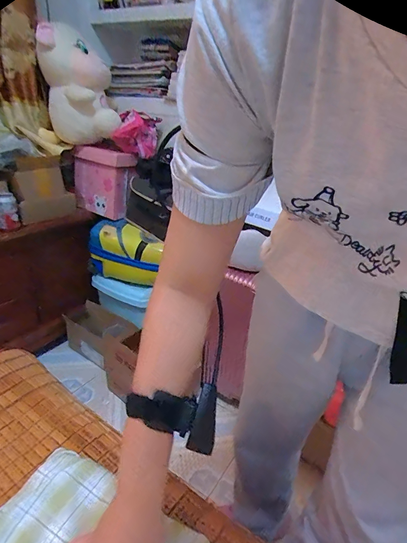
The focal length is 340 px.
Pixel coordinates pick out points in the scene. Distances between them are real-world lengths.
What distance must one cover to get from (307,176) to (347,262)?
0.173 metres

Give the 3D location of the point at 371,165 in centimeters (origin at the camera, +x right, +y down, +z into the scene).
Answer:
(10.5, -6.6, 21.4)

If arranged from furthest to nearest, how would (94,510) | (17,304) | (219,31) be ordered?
(17,304), (94,510), (219,31)

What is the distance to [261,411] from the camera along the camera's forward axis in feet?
1.988

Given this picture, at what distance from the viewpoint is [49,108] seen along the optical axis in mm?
1303

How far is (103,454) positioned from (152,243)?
87.3cm

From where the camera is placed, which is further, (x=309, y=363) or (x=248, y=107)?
(x=309, y=363)

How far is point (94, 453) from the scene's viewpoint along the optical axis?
51.2 cm

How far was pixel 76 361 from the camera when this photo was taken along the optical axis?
144.4 centimetres

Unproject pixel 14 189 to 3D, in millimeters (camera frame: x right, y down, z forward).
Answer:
(-639, -277, 1162)

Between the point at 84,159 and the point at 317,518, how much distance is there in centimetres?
127.4

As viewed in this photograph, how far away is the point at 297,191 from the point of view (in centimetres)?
27.0

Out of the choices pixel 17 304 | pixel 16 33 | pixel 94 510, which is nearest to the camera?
pixel 94 510

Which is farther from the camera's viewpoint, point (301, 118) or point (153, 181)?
point (153, 181)

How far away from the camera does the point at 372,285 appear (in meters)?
0.376

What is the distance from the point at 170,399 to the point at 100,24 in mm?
1605

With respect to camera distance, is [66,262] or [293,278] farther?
[66,262]

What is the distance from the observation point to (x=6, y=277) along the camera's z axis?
50.51 inches

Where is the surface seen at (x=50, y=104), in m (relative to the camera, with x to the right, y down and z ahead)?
(-0.581, -0.632, 1.303)

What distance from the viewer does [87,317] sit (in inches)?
57.80

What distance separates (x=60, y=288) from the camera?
151.7 centimetres

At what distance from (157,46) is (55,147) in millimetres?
589

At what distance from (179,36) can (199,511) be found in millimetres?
1551
